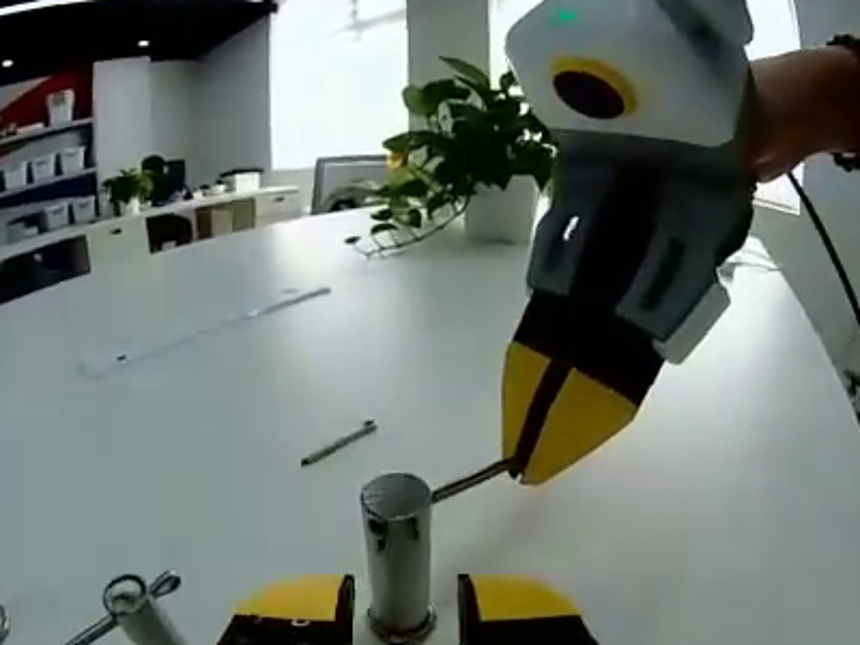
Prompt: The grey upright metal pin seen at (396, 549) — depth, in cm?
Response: 12.0 centimetres

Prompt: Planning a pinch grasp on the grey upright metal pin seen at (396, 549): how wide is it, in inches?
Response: 0.7 inches

